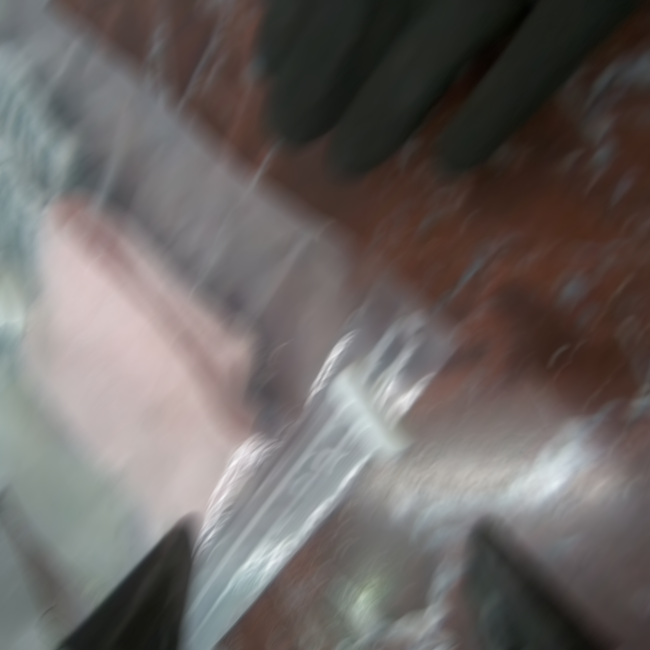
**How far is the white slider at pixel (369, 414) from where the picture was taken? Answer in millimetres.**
123

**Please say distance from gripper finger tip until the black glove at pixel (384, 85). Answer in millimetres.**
120

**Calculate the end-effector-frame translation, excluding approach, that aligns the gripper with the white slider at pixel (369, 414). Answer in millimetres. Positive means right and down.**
[+12, -9]

